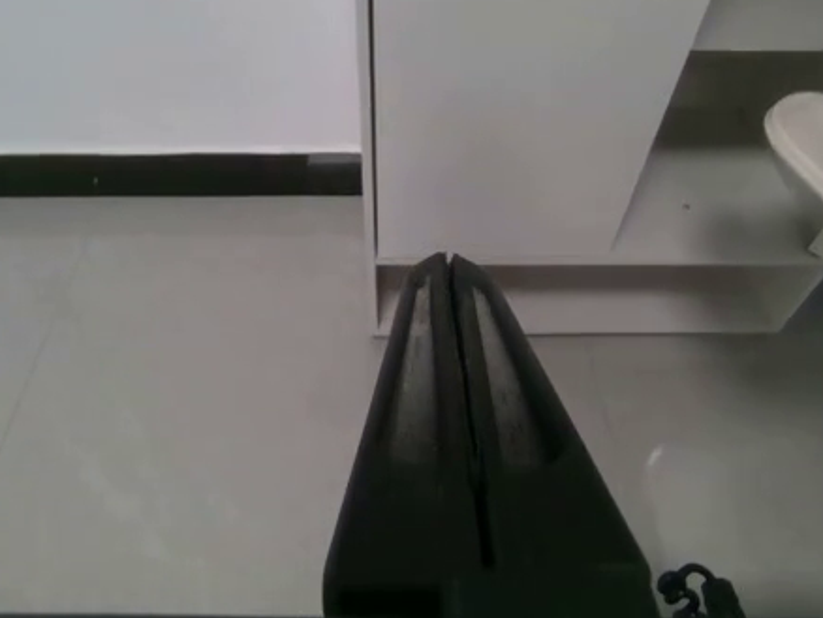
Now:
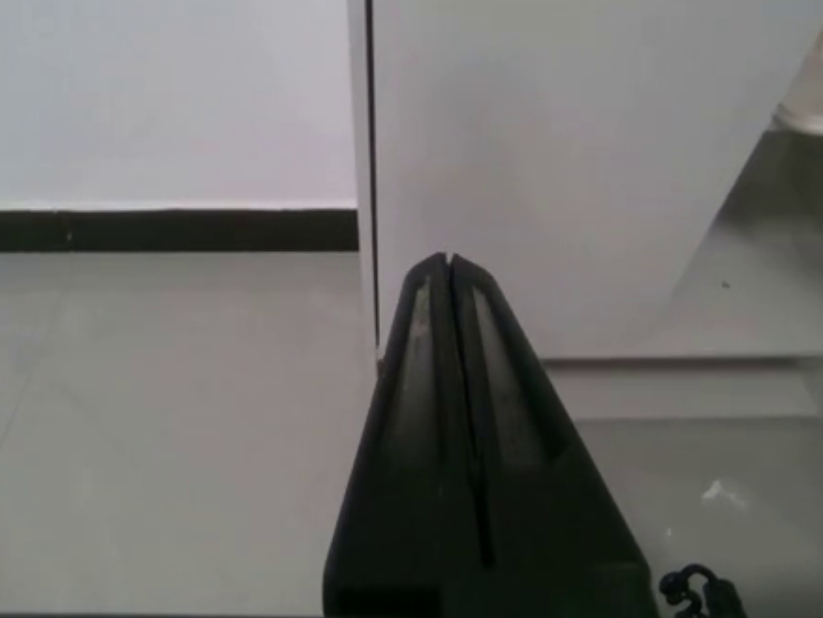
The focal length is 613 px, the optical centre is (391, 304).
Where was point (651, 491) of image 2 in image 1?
[621, 392]
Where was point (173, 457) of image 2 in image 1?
[195, 364]
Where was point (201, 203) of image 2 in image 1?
[217, 147]
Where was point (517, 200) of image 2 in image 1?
[494, 102]
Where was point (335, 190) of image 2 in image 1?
[338, 135]
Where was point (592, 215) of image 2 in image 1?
[558, 117]
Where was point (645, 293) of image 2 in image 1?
[607, 196]
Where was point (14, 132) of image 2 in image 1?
[50, 78]
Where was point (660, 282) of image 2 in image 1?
[619, 185]
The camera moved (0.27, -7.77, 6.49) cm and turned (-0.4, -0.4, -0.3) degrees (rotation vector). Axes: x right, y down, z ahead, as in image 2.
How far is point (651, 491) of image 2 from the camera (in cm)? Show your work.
In image 1: (621, 392)
Lens distortion: small
Without the rotation = (621, 392) rotated by (0.4, 0.4, 0.3) degrees = (625, 389)
Parallax in y = 389 - 491 = -102 px
Pixels from centre = 389 - 304 = 85 px
Depth = (focal length * move down - pixels from centre * move ahead) / parallax = (613 * (-7.77) - 85 * 6.49) / (-102) = (-4763.01 - 551.65) / (-102) = -5314.66 / (-102) = 52.1 cm
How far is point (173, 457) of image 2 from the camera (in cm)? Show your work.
In image 1: (195, 364)
Lens distortion: small
Without the rotation = (195, 364) rotated by (0.4, 0.4, 0.3) degrees = (200, 359)
Parallax in y = 359 - 457 = -98 px
Pixels from centre = 359 - 304 = 55 px
Depth = (focal length * move down - pixels from centre * move ahead) / parallax = (613 * (-7.77) - 55 * 6.49) / (-98) = (-4763.01 - 356.95) / (-98) = -5119.96 / (-98) = 52.2 cm
